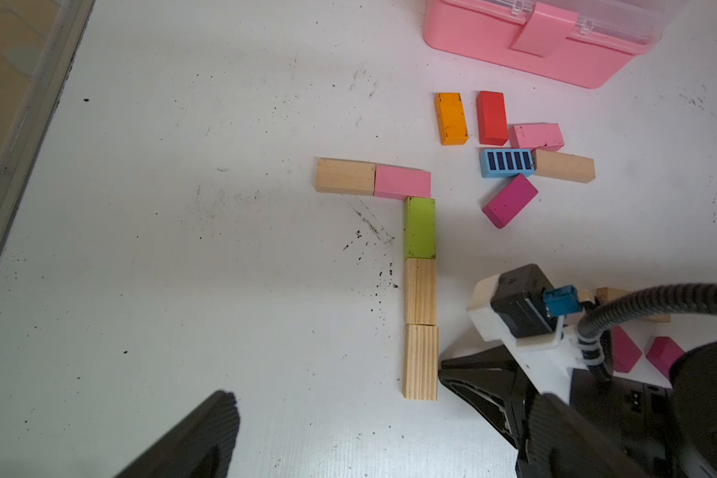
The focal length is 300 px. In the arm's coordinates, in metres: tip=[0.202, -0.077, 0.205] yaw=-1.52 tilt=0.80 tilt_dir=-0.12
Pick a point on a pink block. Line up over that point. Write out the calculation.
Pink block: pixel (501, 210)
Where the gripper would land: (349, 362)
Error right in the image: about 0.155 m
Error up in the image: about 0.141 m
Image right, in the arm's axes = (cos(yaw), sin(yaw)) = (cos(-1.52), sin(-1.52)) = (0.051, -0.999)
Image up, in the arm's axes = (-sin(yaw), cos(yaw)) = (0.999, 0.051)
Move = error right * image right + error up * image up = 0.155 * (0.051, -0.999) + 0.141 * (0.999, 0.051) = (0.149, -0.148) m
Goal = tip + move = (0.202, -0.077) + (0.149, -0.148) = (0.351, -0.225) m
Length of the move = sqrt(0.149^2 + (-0.148)^2) = 0.210 m
Already lined up (within 0.02 m)? 0.210 >= 0.02, so no
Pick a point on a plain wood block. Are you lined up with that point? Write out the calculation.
Plain wood block: pixel (422, 335)
Where the gripper would land: (349, 362)
Error right in the image: about 0.065 m
Error up in the image: about 0.022 m
Image right, in the arm's axes = (cos(yaw), sin(yaw)) = (cos(-1.52), sin(-1.52)) = (0.051, -0.999)
Image up, in the arm's axes = (-sin(yaw), cos(yaw)) = (0.999, 0.051)
Move = error right * image right + error up * image up = 0.065 * (0.051, -0.999) + 0.022 * (0.999, 0.051) = (0.025, -0.064) m
Goal = tip + move = (0.202, -0.077) + (0.025, -0.064) = (0.227, -0.141) m
Length of the move = sqrt(0.025^2 + (-0.064)^2) = 0.069 m
Lined up (within 0.02 m)? 0.069 >= 0.02, so no
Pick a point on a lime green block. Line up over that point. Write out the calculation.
Lime green block: pixel (419, 206)
Where the gripper would land: (349, 362)
Error right in the image: about 0.065 m
Error up in the image: about 0.140 m
Image right, in the arm's axes = (cos(yaw), sin(yaw)) = (cos(-1.52), sin(-1.52)) = (0.051, -0.999)
Image up, in the arm's axes = (-sin(yaw), cos(yaw)) = (0.999, 0.051)
Move = error right * image right + error up * image up = 0.065 * (0.051, -0.999) + 0.140 * (0.999, 0.051) = (0.143, -0.058) m
Goal = tip + move = (0.202, -0.077) + (0.143, -0.058) = (0.345, -0.135) m
Length of the move = sqrt(0.143^2 + (-0.058)^2) = 0.154 m
Already lined up (within 0.02 m)? 0.154 >= 0.02, so no
